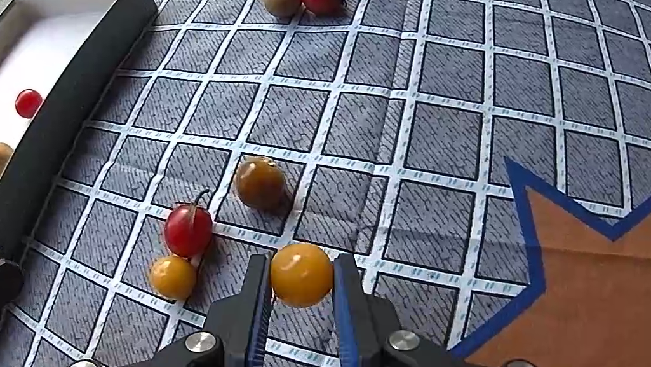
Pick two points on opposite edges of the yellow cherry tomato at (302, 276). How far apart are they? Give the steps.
Physical size ≈ 2.1 cm
Opposite edges: (302, 242), (302, 308)
Size in pixels = 308 - 242 = 66 px
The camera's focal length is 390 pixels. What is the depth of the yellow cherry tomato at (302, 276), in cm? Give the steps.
Distance = focal length * physical size / size in pixels = 390 * 2.1 / 66 = 12.4 cm
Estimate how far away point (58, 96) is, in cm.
20.9
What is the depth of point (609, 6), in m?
0.191
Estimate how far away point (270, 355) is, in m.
0.145
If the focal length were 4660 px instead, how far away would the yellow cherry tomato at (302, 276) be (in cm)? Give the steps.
Distance = focal length * physical size / size in pixels = 4660 * 2.1 / 66 = 148.3 cm
